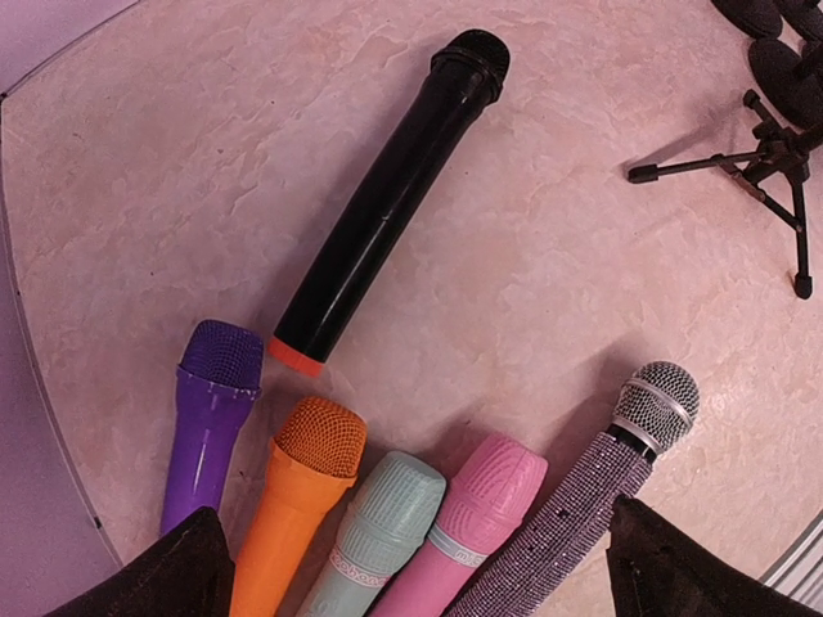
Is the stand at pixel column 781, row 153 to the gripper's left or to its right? right
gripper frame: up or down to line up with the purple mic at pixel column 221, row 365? down
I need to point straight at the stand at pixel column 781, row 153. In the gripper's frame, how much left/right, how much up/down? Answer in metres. 0.261 m to the right and 0.083 m up
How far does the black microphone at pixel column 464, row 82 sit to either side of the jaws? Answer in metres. 0.031 m to the right
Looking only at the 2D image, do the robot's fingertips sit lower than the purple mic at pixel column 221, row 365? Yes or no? yes
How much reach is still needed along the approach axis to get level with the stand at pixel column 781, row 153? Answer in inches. about 7.7 in
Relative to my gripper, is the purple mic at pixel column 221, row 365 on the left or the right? left
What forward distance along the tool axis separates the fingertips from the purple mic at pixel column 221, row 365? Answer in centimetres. about 12.1 cm
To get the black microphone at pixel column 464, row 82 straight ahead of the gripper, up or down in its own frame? up
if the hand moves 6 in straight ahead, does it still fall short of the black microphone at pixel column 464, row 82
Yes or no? yes
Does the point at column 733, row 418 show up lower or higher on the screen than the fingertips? higher
